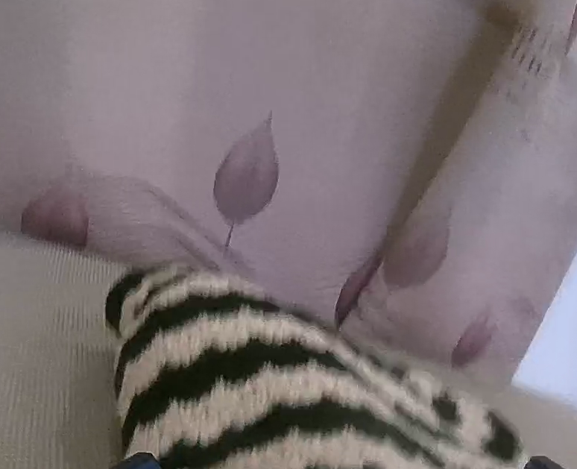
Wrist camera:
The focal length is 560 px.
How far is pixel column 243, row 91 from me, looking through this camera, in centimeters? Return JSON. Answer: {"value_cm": 42.5}
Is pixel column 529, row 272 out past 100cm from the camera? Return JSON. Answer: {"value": false}
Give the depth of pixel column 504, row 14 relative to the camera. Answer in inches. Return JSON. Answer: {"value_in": 17.7}
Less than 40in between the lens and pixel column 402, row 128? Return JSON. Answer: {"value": true}
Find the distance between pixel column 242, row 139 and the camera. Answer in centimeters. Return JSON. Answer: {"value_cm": 44.0}
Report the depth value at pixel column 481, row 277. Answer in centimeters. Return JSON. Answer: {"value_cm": 51.9}
